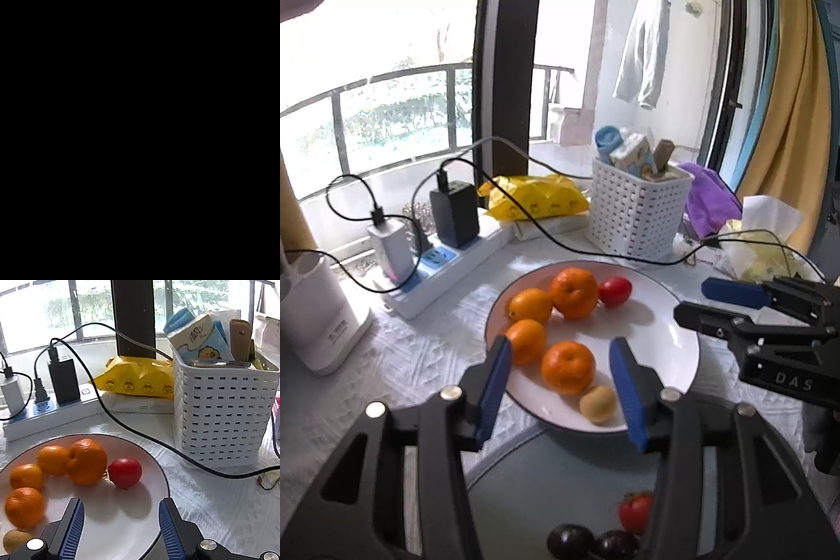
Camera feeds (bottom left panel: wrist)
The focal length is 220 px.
Question: Edge to edge, how wide is the tomato near column 125, row 472? Roughly is fine. Tell me briefly.
Answer: Somewhere near 31 mm.

Question: Which is nearest the camera out of the white tabletop near column 230, row 526 and the power strip near column 53, row 417? Answer in a sentence.
Answer: The white tabletop is the nearer one.

Question: depth from camera for the white basket near column 223, row 417
Roughly is fine. Tell me briefly.
Answer: 182 mm, roughly.

